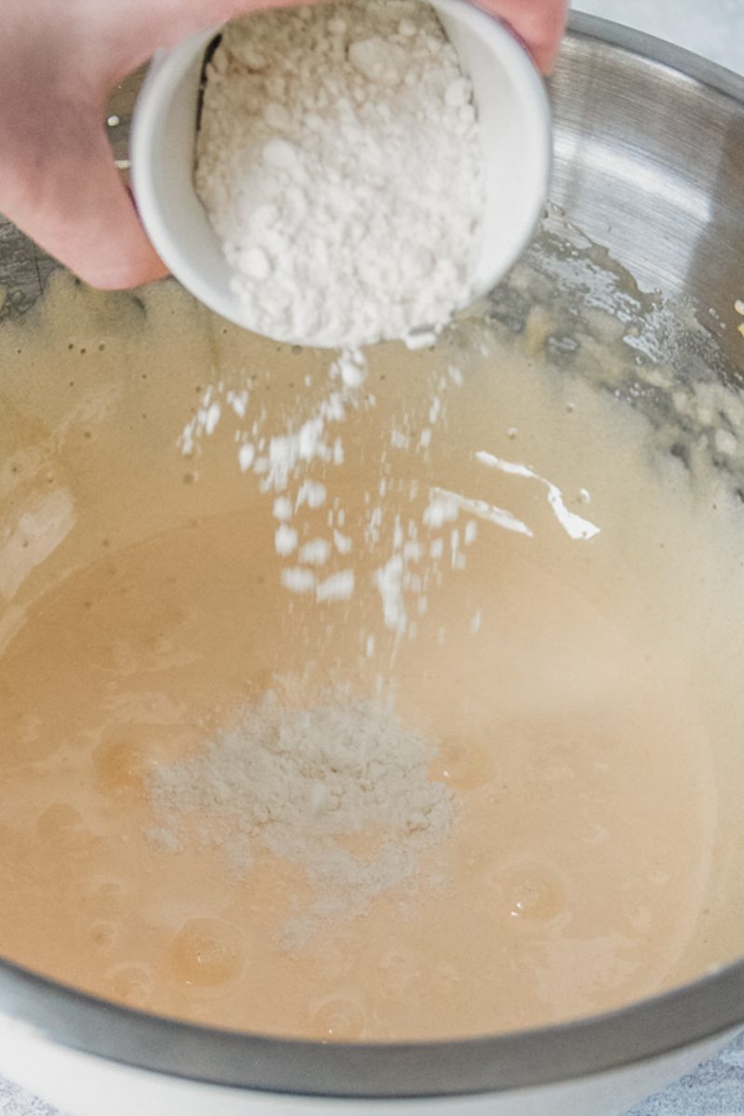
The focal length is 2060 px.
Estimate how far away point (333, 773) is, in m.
0.474
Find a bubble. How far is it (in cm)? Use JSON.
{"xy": [530, 893], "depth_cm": 45.5}
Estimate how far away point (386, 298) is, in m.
0.413
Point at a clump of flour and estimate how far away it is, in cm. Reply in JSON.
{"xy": [312, 799], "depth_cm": 46.6}
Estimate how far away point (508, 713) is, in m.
0.494
